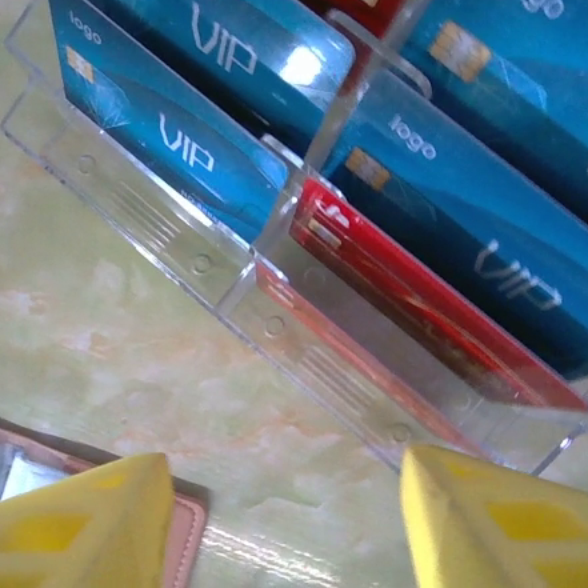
**Question:** which direction should the robot hand go, and how much, to face the credit cards at [180, 148] straight on
Options: left by 31 mm, down by 39 mm | right by 31 mm, up by 39 mm | left by 31 mm, up by 39 mm | right by 31 mm, down by 39 mm
**Answer:** left by 31 mm, up by 39 mm

**Question:** Tell me how much farther the gripper must advance to line up with the credit cards at [180, 148].
Options: 197 mm | 41 mm | 433 mm | 90 mm
**Answer:** 90 mm

